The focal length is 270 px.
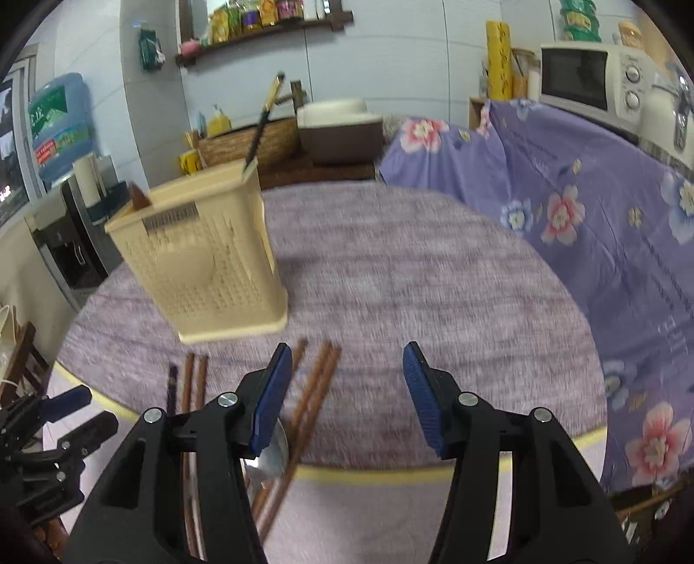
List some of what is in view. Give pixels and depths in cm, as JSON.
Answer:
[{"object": "black chopstick", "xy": [263, 126], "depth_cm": 20.0}, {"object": "brown handle", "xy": [140, 196], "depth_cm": 19.8}, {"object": "purple cloth", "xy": [434, 282], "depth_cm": 29.3}]

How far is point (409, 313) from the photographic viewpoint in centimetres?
26.4

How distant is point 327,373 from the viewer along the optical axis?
0.218 meters

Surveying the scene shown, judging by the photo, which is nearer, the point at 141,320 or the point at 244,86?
the point at 141,320

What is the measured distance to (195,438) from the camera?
0.061 metres

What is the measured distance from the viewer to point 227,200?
0.169m

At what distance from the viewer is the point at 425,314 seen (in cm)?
25.9

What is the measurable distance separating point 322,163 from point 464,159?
399 millimetres

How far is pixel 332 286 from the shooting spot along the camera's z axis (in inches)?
12.08

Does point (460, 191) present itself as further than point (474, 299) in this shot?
Yes

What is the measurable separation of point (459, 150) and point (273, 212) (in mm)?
527

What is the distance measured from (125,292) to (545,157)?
40.51 inches

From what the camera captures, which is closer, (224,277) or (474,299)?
(224,277)

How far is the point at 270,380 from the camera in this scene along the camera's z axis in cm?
9.0

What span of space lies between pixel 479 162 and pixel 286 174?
56.0 cm

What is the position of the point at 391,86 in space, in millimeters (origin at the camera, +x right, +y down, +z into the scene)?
(188, -820, 899)

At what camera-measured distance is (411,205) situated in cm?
44.1

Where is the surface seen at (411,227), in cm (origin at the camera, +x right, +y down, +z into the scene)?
(9.6, -7.9, 38.7)
